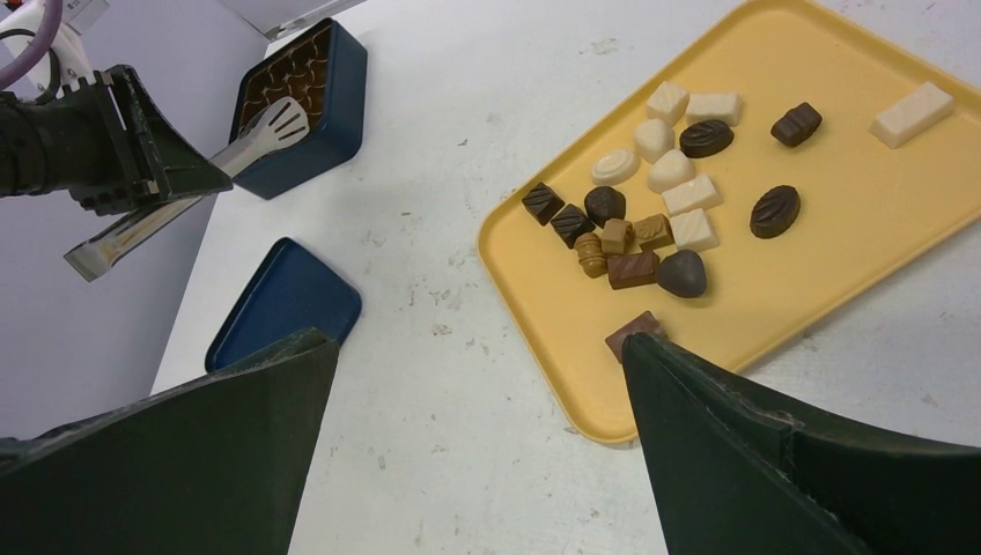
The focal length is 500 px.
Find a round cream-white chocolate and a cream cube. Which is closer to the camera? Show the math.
Round cream-white chocolate: pixel (618, 164), depth ~ 38.6 cm
Cream cube: pixel (696, 237), depth ~ 33.2 cm
Depths: 33.2 < 38.6
Closer: cream cube
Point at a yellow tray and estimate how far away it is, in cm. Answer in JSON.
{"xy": [887, 199], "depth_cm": 29.4}
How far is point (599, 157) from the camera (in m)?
0.40
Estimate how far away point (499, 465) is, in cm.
37.1
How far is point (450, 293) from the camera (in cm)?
45.0
